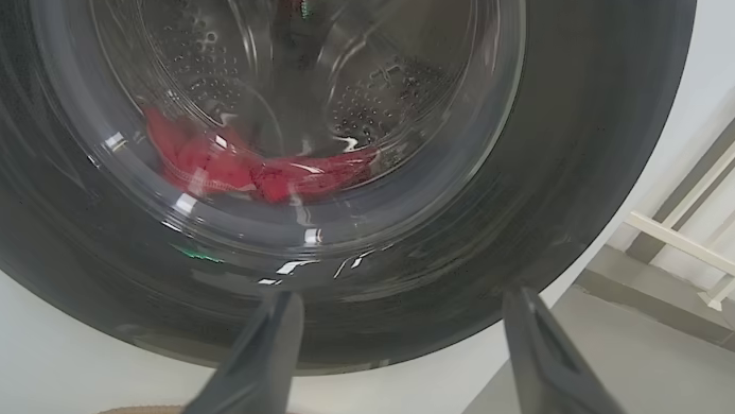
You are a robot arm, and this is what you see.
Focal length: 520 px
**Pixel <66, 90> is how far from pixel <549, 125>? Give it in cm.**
33.0 centimetres

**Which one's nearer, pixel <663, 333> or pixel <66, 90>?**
pixel <66, 90>

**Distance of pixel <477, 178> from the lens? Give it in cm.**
37.3 centimetres

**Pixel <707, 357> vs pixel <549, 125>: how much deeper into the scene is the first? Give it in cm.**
119.2 centimetres

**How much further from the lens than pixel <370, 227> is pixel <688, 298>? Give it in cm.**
125.0 centimetres

